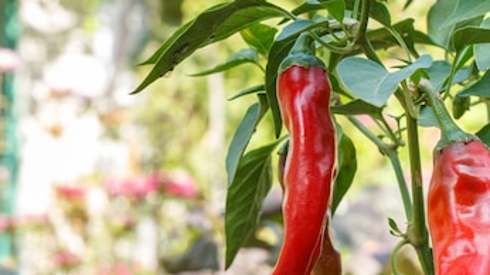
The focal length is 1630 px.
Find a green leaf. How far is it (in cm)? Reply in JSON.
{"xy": [208, 31], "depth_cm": 65.7}
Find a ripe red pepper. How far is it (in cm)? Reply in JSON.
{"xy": [298, 194], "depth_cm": 66.8}
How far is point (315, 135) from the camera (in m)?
0.67
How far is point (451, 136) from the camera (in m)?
0.66
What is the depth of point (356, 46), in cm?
66.8
